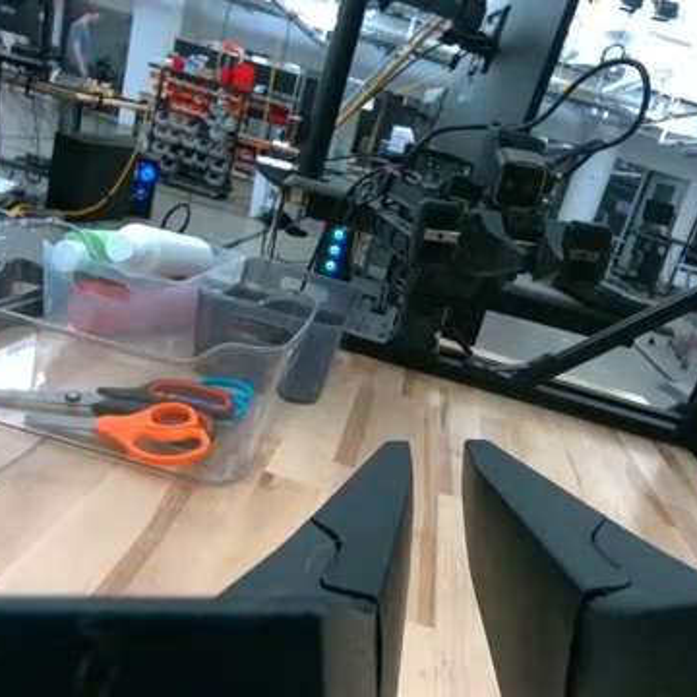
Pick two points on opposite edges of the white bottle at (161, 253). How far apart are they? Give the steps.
True size ≈ 10.9 cm
Endpoints: (106, 242), (211, 263)
Size in the image = √((211 - 106)² + (263 - 242)²) = 107 px
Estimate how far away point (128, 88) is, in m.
4.156
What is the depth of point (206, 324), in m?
0.558
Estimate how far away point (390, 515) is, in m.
0.075
